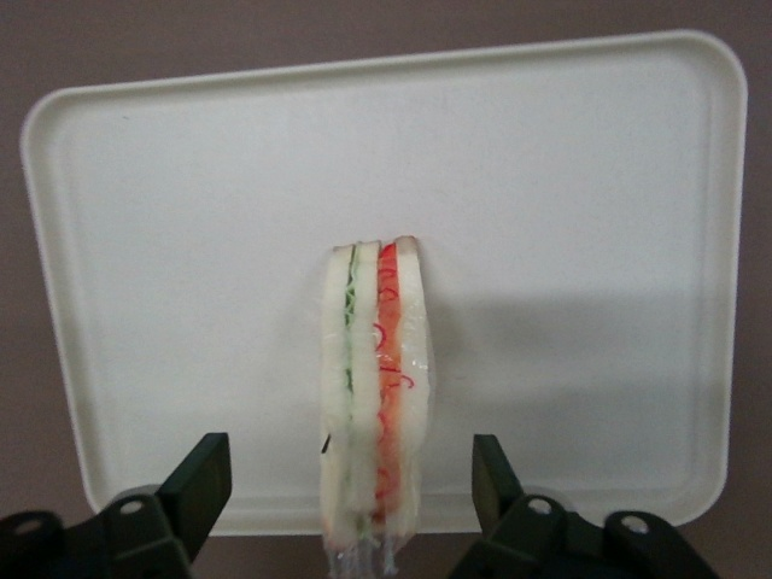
The sandwich located at (373, 398) — how far ahead of the fingertips along the approach axis? 3.6 centimeters
How much do I need to move up or down, in my own frame, to center the gripper on the sandwich located at (373, 398)? up 0.3 centimeters
Relative to the gripper, how far over to the left or right is the sandwich located at (373, 398)? right 0.6 centimeters
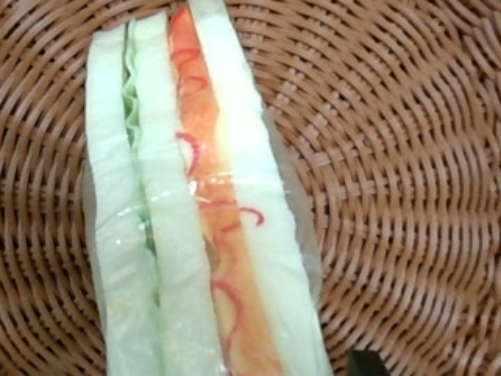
The basket located at (464, 97) — how far ahead of the fingertips along the approach axis? 7.5 centimeters
How much do I need to move up or down, in my own frame, to center the gripper on the sandwich located at (198, 300)? up 2.6 centimeters
Relative to the gripper, how far over to the left or right is the sandwich located at (198, 300)? right 0.8 centimeters
